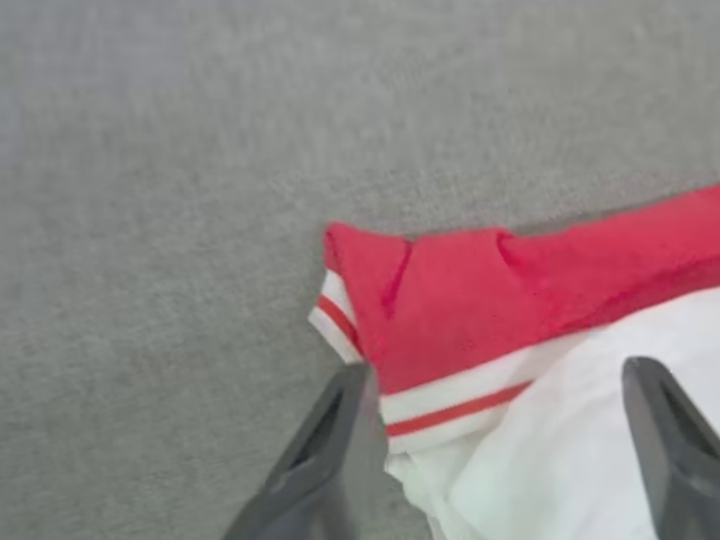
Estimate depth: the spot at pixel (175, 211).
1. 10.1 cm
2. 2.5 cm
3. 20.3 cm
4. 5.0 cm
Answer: 3.
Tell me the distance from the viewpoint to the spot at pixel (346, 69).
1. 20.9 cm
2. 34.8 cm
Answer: 1.
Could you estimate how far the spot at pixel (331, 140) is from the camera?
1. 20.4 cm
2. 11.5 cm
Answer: 1.
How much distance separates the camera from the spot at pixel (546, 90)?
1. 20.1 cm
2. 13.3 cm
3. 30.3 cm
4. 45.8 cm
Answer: 1.
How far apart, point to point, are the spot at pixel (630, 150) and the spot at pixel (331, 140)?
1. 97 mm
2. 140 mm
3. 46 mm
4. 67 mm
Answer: 1.
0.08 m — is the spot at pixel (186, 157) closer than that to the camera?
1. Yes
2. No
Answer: 2.
